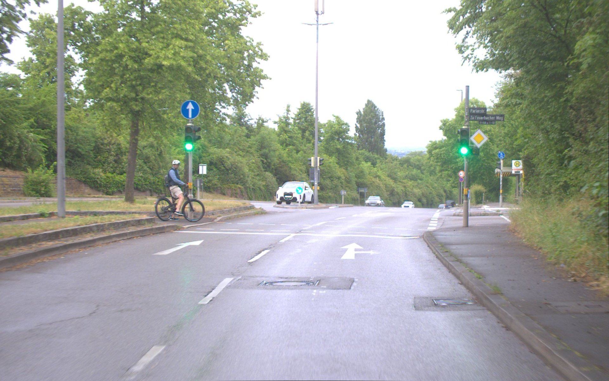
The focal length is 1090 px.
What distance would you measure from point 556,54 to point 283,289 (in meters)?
12.1

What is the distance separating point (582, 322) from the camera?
997cm

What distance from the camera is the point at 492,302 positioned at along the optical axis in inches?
494

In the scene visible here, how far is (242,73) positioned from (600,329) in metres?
33.4

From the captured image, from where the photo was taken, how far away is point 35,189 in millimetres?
61731

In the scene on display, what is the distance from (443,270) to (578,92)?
617 cm

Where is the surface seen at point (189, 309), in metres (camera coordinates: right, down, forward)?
(-1.23, 1.33, 11.81)

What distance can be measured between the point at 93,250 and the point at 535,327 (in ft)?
40.5

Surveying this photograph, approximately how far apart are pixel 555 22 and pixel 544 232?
650cm

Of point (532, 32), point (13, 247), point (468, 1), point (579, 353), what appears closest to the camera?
point (579, 353)

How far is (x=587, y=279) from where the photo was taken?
44.9ft

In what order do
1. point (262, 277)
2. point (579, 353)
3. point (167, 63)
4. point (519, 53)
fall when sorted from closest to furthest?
point (579, 353) → point (262, 277) → point (519, 53) → point (167, 63)

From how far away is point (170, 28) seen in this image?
1422 inches

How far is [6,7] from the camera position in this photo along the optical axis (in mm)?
15849

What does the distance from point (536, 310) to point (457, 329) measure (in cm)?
92

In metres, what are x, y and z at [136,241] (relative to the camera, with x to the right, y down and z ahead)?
(-3.66, 1.19, 23.93)

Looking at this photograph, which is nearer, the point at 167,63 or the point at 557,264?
the point at 557,264

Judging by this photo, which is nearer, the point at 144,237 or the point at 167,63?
the point at 144,237

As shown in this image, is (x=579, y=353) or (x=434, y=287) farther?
(x=434, y=287)

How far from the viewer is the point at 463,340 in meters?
9.94

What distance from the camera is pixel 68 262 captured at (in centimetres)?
1775

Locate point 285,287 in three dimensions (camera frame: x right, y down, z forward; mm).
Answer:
(-222, 1333, 14496)

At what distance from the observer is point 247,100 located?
4234 cm
